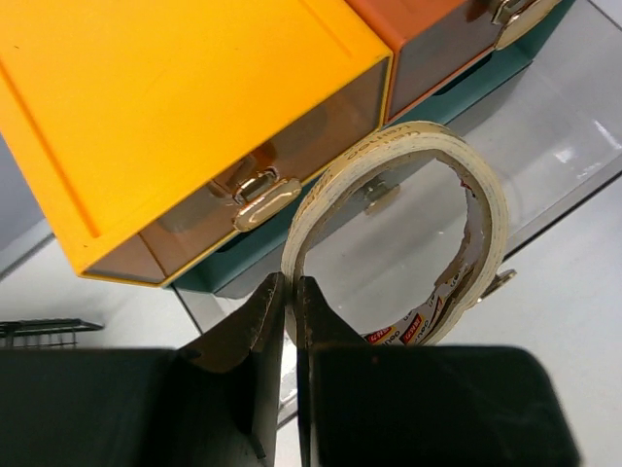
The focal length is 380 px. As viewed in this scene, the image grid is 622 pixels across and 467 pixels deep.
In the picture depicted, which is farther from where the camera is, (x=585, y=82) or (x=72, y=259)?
(x=585, y=82)

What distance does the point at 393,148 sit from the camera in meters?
0.121

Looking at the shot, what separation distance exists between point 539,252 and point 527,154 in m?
0.100

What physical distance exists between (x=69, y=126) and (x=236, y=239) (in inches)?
5.78

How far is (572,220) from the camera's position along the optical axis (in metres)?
0.363

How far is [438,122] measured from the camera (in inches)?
11.87

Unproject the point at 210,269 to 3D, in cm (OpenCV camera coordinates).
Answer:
(-7.6, 2.4, 29.9)

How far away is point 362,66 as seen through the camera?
0.527 feet

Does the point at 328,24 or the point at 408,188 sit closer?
the point at 328,24

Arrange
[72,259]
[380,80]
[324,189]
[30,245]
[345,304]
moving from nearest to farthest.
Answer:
1. [324,189]
2. [72,259]
3. [380,80]
4. [345,304]
5. [30,245]

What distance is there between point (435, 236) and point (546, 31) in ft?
0.612

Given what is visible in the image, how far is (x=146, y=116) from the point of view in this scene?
16.4 centimetres

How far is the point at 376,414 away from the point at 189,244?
18.1cm

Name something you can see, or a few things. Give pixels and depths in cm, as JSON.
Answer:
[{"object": "yellow drawer", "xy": [176, 107], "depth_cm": 16.3}, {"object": "tape roll", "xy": [487, 195], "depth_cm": 12.9}]

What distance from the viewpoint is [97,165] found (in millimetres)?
162

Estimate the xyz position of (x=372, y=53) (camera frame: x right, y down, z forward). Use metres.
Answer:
(0.028, -0.080, 0.161)

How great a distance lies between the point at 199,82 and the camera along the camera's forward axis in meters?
0.164

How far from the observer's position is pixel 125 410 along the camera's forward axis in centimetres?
3.7
